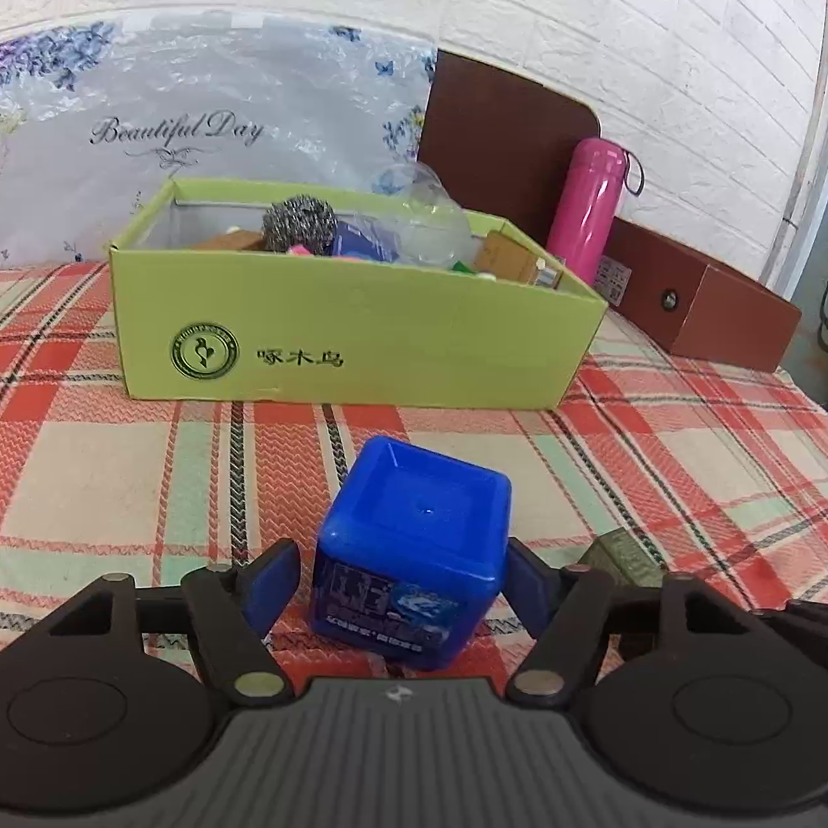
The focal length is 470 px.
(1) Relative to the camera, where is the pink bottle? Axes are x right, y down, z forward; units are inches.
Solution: [7.8, -9.3, 17.1]
